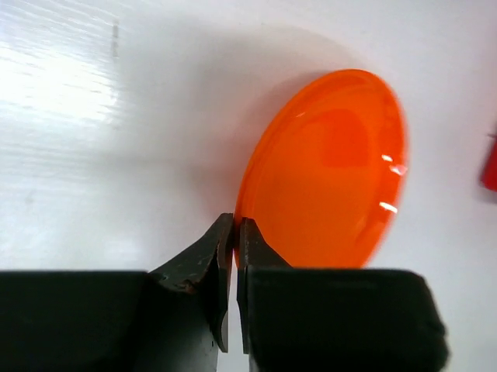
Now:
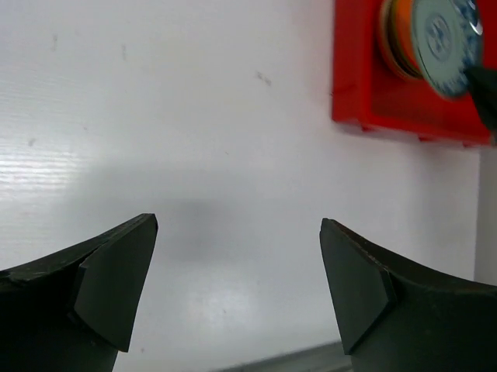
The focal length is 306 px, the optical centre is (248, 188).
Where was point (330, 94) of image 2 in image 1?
[491, 133]
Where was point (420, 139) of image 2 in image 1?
out of view
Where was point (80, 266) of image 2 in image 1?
on the gripper
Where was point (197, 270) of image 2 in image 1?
out of view
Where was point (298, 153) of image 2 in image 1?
[406, 232]
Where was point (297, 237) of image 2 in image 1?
hidden
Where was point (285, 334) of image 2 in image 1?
out of view
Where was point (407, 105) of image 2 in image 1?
out of view
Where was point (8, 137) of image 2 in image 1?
out of view
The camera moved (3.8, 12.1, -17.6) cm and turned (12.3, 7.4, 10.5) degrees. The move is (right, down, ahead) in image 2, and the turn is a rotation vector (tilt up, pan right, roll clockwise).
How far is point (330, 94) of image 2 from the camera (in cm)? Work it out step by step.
Match in image 1: (491, 133)
Lens distortion: small
Without the rotation = (491, 133) rotated by (-12.3, -7.4, -10.5) degrees = (420, 166)
Parallax in x = 420 - 330 = 90 px
Pixels from centre = 420 - 248 = 172 px
Depth = (focal length * move right - pixels from centre * move ahead) / parallax = (306 * 3.8 - 172 * (-17.6)) / 90 = (1162.8 - (-3027.2)) / 90 = 4190 / 90 = 46.6 cm
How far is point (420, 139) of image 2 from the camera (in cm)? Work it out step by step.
Match in image 1: out of view, so can't triangulate
Estimated depth ~ 55.3 cm
